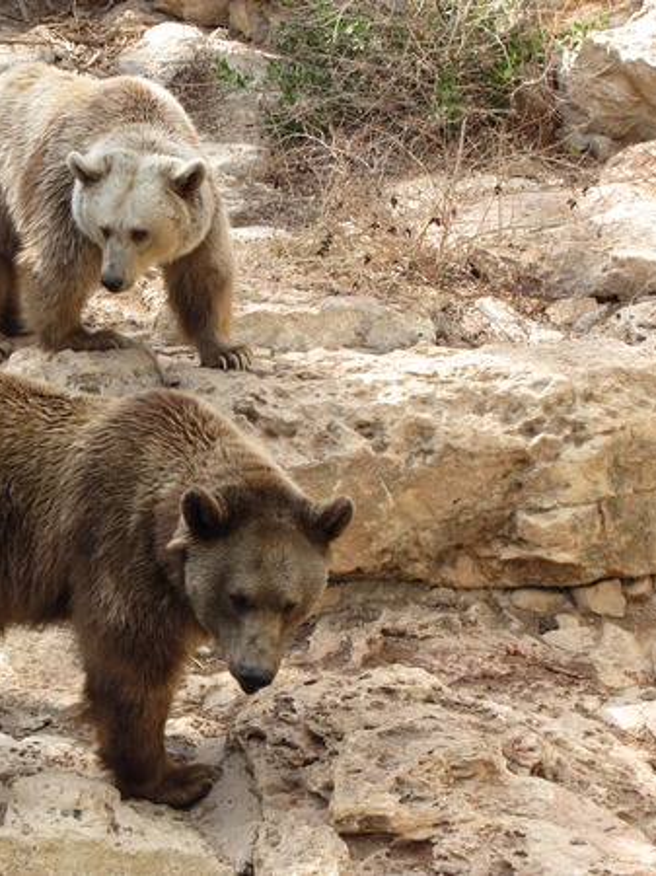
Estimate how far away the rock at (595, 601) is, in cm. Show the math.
Edge pixels: (572, 598), (626, 598)
Actual size ≈ 26.3 cm
Size in the image = 626 − 572 = 54 px
Focal length ≈ 1420 px
Depth = focal length × actual size / size in the image = 1420 × 26.3 / 54 = 691.6 cm
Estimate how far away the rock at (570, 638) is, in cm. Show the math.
Edge pixels: (541, 638), (598, 634)
Actual size ≈ 26.6 cm
Size in the image = √((598 − 541)² + (638 − 634)²) = 57 px
Depth = focal length × actual size / size in the image = 1420 × 26.6 / 57 = 662.7 cm
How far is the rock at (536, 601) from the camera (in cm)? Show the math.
Edge pixels: (509, 600), (571, 605)
Actual size ≈ 30.2 cm
Size in the image = √((571 − 509)² + (605 − 600)²) = 62 px
Depth = focal length × actual size / size in the image = 1420 × 30.2 / 62 = 691.7 cm
